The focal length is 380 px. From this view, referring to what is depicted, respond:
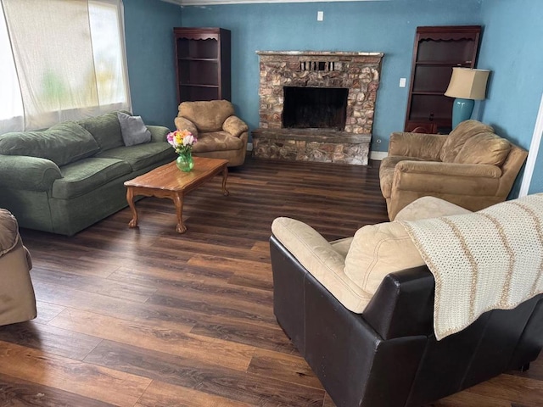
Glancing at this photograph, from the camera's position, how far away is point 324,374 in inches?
64.9

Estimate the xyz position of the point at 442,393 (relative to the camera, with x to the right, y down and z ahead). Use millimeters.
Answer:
(718, 800, 1604)

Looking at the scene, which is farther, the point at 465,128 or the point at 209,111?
the point at 209,111

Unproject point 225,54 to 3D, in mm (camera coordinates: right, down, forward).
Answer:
(-725, -2336, 5988)

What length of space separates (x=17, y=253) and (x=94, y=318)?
55cm

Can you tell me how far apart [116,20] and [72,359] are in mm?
4437

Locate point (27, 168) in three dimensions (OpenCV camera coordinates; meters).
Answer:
(-1.94, -0.28, 3.04)

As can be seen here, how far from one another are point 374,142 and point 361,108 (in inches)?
23.1

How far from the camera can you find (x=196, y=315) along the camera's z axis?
2262 mm

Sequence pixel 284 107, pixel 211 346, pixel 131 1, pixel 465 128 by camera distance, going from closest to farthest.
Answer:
pixel 211 346 < pixel 465 128 < pixel 131 1 < pixel 284 107

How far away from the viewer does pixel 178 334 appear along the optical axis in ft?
6.89

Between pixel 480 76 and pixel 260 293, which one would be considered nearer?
pixel 260 293

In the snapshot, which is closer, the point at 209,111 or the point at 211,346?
the point at 211,346

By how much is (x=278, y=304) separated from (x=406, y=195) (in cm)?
183

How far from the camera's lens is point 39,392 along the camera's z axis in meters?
1.72

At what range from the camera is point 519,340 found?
5.41 feet

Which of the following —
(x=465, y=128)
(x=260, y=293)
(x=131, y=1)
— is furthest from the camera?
(x=131, y=1)

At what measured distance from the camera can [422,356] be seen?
138 cm

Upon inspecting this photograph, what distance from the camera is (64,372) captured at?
71.9 inches

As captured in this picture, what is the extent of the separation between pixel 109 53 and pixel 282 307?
170 inches

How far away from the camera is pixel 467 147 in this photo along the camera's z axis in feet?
11.6

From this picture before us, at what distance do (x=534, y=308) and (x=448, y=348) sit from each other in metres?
0.44

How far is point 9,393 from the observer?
1.70 meters
